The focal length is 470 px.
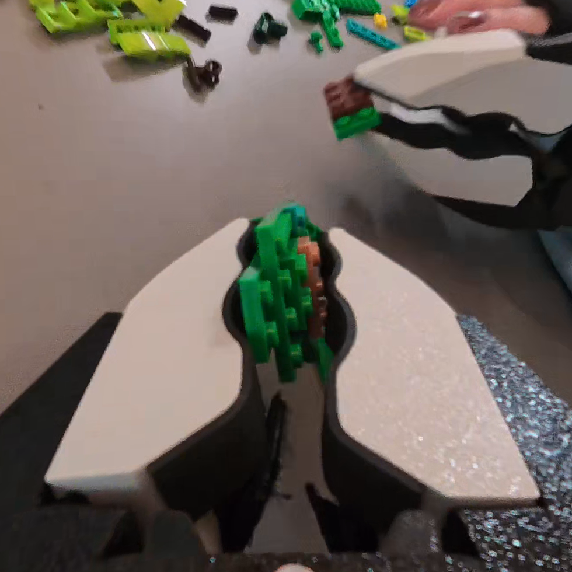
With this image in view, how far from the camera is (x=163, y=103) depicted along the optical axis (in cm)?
18.4

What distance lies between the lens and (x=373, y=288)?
0.101 meters

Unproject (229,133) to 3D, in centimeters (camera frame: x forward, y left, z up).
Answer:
(19.8, 2.4, 6.6)

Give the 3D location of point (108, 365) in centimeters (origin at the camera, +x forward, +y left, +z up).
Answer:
(8.2, 3.1, -1.3)

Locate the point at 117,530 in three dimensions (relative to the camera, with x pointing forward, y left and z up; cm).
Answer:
(6.0, 2.1, -3.0)

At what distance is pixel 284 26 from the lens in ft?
0.763

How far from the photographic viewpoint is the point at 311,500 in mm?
158

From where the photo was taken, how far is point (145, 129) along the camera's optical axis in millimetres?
175

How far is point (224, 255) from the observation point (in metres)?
0.111

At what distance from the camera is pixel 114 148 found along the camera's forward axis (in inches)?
6.47

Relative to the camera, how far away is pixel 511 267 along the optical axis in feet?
0.933

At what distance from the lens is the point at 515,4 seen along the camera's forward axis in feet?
0.569
